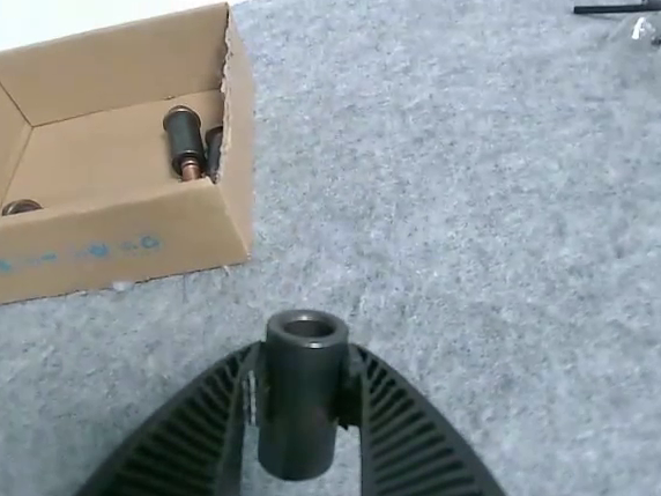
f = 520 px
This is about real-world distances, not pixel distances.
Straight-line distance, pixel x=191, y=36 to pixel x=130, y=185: 9.5 centimeters.
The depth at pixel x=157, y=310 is 23.2 centimeters.
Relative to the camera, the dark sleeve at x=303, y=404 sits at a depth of 12.1 centimeters.
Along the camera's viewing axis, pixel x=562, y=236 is 22.1 centimeters out.
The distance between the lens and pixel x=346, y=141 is 28.3 centimeters.
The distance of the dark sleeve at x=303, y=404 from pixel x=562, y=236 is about 15.0 centimeters.
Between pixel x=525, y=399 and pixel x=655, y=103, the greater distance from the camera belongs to pixel x=655, y=103.
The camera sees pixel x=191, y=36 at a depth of 30.8 centimeters.
